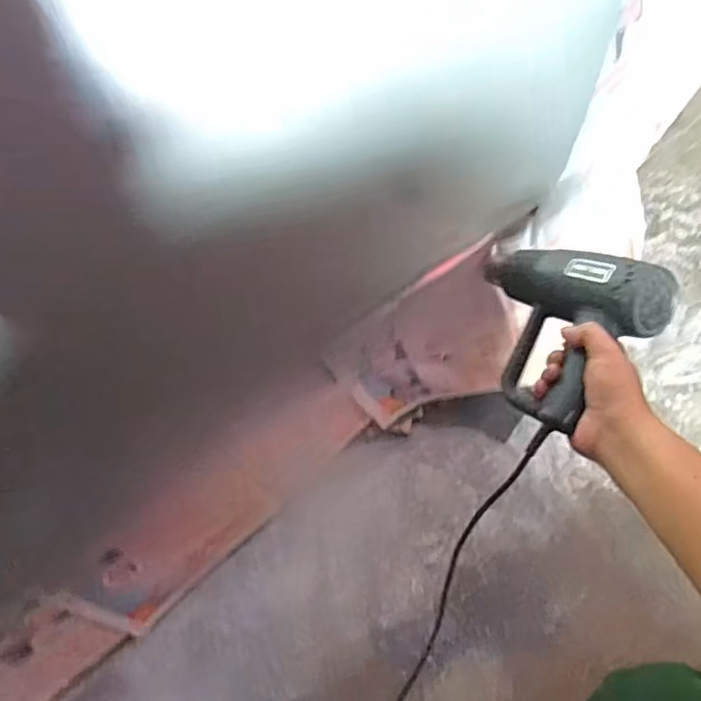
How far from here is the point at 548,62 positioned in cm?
75.8

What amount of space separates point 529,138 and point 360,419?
48.3 centimetres

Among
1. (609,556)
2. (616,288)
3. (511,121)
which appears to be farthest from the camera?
(609,556)

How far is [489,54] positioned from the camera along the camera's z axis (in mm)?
780

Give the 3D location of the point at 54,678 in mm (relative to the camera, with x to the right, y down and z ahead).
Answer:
(-431, 491, 937)

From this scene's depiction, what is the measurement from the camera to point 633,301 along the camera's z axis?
54.3cm

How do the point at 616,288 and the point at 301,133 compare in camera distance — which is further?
the point at 301,133

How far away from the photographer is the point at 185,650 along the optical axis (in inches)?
38.84

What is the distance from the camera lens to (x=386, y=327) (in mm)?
916

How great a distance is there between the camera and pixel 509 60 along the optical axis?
775mm

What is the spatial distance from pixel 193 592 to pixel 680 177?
49.37 inches

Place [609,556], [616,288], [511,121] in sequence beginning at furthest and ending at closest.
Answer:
1. [609,556]
2. [511,121]
3. [616,288]

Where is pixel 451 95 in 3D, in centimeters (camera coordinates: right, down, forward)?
(13.0, -30.1, 81.2)

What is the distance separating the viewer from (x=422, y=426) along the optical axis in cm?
109.6

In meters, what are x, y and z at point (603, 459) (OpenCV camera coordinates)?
(0.218, 0.095, 0.509)

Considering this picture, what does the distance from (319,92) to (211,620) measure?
31.05 inches

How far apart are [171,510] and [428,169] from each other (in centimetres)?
59.1

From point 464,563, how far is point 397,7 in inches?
29.32

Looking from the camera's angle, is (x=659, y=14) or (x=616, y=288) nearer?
(x=616, y=288)

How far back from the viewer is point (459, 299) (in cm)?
96.0

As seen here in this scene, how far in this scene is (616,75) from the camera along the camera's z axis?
922mm

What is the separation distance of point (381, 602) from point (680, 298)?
0.785 m

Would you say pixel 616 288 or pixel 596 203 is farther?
pixel 596 203
